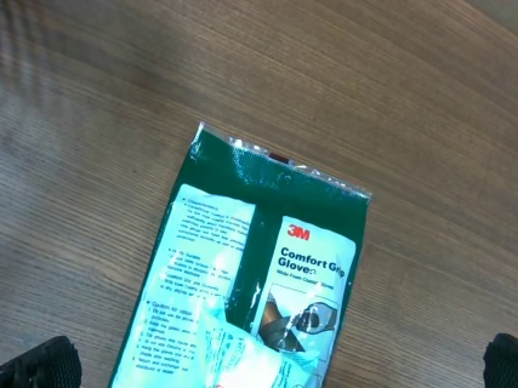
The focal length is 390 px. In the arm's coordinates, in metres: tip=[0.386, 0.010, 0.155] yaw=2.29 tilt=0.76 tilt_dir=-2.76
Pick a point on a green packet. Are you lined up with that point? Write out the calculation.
Green packet: at (233, 329)
Spot straight below the gripper: (211, 334)
Offset right in the picture ≈ 0.013 m
Offset up in the picture ≈ 0.003 m
Picture right, in the arm's axes = (cos(yaw), sin(yaw)) = (cos(2.29), sin(2.29)) = (-0.659, 0.752)
Picture up, in the arm's axes = (-sin(yaw), cos(yaw)) = (-0.752, -0.659)
Move = offset right × picture right + offset up × picture up = 0.013 × (-0.659, 0.752) + 0.003 × (-0.752, -0.659) = (-0.011, 0.008) m
Goal = tip + move = (0.386, 0.010) + (-0.011, 0.008) = (0.375, 0.018) m
Length of the move = √((-0.011)² + 0.008²) = 0.014 m
Lined up (within 0.02 m)? 0.014 < 0.02, so yes
